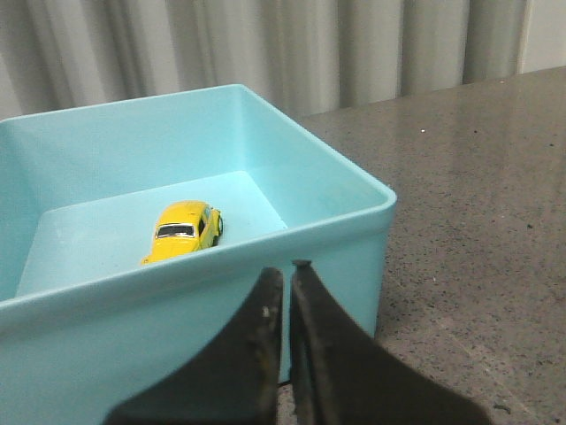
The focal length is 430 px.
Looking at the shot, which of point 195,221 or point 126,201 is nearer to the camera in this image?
point 195,221

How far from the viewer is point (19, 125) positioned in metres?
0.408

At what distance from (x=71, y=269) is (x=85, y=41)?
1.102ft

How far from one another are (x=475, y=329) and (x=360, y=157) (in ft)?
0.951

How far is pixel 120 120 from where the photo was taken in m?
0.436

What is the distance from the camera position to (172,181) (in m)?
0.479

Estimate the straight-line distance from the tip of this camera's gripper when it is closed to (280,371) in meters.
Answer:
0.134

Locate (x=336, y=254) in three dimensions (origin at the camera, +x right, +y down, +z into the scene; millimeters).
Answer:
(26, 29, 212)

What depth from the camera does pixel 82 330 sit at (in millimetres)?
181

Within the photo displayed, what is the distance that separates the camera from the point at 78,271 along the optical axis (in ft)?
1.153

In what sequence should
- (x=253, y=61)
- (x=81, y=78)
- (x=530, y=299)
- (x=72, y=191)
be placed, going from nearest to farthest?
(x=530, y=299) → (x=72, y=191) → (x=81, y=78) → (x=253, y=61)

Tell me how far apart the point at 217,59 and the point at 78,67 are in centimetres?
18.5

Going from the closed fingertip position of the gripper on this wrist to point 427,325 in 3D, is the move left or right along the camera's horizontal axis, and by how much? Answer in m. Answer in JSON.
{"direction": "right", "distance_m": 0.092}

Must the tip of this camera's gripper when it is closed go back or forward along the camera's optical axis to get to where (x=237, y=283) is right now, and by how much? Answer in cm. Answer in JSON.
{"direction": "forward", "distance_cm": 8.2}

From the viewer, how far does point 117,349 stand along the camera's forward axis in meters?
0.191

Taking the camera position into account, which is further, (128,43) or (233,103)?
(128,43)

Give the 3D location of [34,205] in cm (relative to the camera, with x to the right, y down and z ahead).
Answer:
(-24.1, 1.1, 42.5)

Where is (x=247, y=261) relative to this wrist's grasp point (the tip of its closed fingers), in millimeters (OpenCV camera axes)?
(-16, -3, 78)

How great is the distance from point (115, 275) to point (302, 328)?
11.5 cm

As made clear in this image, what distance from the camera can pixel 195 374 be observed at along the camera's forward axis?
0.063 metres

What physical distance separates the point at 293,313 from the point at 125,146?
1.284 ft

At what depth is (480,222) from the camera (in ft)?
1.261

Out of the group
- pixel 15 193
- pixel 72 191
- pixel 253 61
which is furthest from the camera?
pixel 253 61

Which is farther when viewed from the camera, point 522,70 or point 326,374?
point 522,70

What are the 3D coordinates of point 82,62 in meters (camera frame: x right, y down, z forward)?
(-0.260, -0.171, 0.569)

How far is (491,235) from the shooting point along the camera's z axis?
1.202 feet

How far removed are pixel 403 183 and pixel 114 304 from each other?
34.8cm
